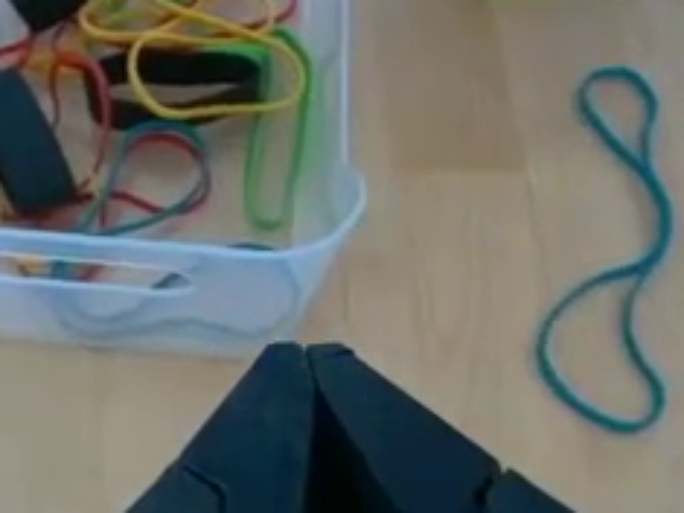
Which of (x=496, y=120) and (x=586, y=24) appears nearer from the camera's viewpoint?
(x=496, y=120)

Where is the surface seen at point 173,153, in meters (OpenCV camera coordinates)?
(-0.059, -0.035, 0.318)

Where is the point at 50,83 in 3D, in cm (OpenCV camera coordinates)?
(-10.2, -6.0, 31.6)

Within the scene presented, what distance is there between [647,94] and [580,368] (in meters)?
0.116

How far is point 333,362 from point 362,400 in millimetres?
11

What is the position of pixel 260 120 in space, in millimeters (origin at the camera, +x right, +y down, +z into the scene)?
(-29, -47, 326)

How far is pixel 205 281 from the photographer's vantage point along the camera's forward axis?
239 millimetres

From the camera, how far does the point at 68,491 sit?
262 millimetres

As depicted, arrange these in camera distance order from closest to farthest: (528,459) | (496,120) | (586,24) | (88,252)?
1. (88,252)
2. (528,459)
3. (496,120)
4. (586,24)

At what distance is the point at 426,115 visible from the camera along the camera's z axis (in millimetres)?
346

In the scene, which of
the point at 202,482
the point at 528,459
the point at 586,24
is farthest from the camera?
the point at 586,24

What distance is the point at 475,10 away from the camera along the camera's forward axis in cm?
37.4

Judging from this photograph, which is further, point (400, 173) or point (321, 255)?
point (400, 173)

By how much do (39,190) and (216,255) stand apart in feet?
0.305

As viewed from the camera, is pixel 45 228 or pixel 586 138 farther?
pixel 586 138

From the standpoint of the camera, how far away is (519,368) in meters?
0.303

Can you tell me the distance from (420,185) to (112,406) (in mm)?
130

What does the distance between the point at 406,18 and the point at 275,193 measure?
3.84 inches

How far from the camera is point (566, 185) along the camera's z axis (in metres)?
0.340

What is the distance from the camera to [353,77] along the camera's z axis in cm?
35.0

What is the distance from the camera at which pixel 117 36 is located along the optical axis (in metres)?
0.313

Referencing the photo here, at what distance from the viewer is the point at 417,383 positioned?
11.65 inches
